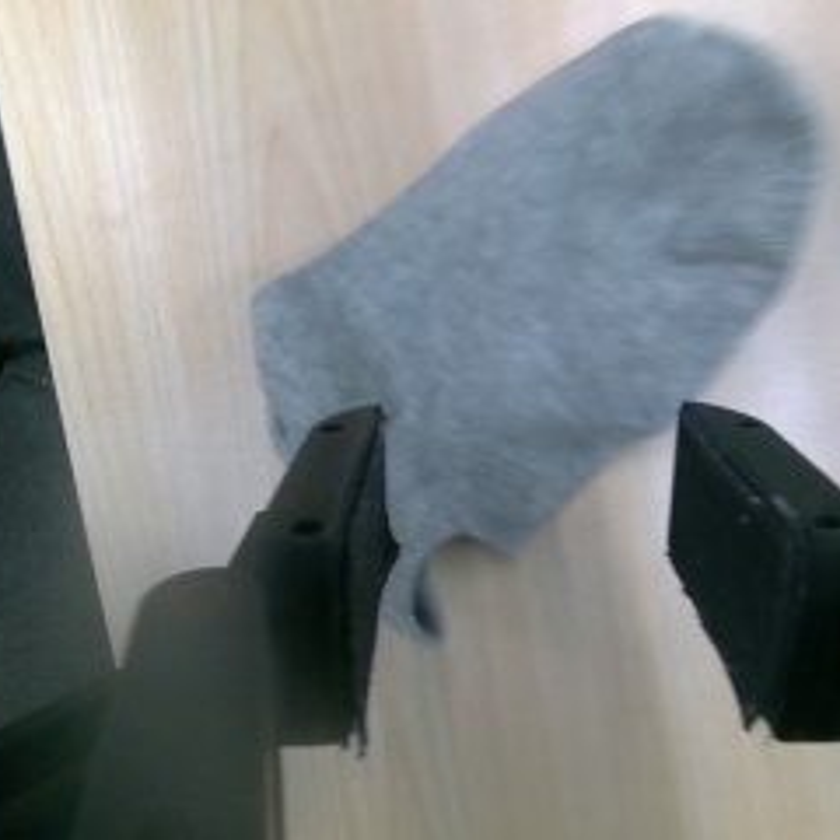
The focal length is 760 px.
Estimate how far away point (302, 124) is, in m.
0.177
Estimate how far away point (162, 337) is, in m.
0.187
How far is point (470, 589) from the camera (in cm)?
18.4
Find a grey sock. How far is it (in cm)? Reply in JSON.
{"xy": [565, 299], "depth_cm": 17.1}
